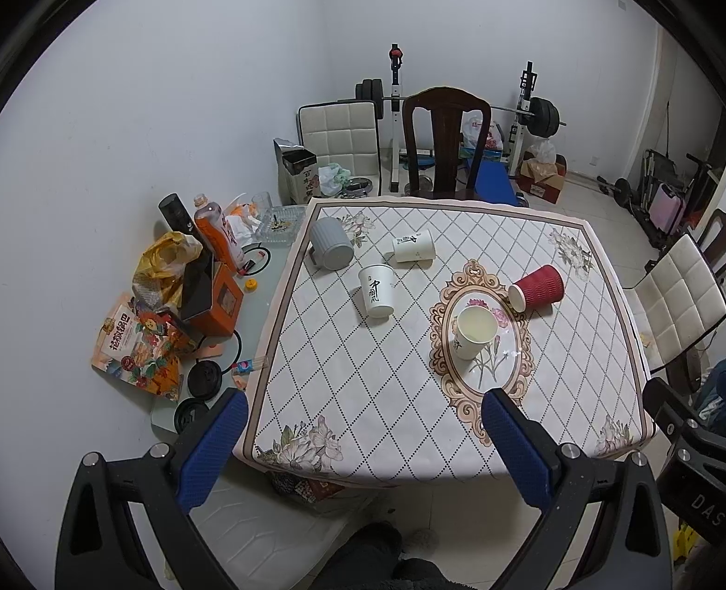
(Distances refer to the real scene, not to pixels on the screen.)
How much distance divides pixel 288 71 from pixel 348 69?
39.86 inches

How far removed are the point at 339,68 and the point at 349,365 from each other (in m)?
2.351

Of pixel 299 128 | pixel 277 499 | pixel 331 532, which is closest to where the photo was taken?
pixel 331 532

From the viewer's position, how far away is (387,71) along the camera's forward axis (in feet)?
5.835

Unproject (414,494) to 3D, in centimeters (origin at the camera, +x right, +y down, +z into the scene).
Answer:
(20.7, 79.1, 91.8)

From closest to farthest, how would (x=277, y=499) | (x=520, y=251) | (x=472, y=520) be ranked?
(x=277, y=499), (x=520, y=251), (x=472, y=520)

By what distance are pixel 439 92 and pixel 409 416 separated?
1316 mm

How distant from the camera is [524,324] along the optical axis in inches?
21.62

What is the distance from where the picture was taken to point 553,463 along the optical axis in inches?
2.37

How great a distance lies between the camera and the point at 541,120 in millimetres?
1519

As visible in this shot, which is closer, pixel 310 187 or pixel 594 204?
pixel 310 187

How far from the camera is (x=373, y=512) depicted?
865 millimetres

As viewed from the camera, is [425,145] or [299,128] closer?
[299,128]

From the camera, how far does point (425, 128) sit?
2167 millimetres

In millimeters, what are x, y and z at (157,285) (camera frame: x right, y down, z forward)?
(-460, -25, 518)

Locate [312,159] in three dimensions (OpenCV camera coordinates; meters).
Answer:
(-0.222, -0.601, 1.153)

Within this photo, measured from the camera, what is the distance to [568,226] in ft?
2.384

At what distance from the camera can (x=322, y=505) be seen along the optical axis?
59.3 cm

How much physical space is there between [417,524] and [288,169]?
158.6 centimetres

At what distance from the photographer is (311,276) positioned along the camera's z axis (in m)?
0.677

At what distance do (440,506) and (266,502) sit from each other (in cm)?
73.4

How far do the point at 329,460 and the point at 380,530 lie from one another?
25.92 inches
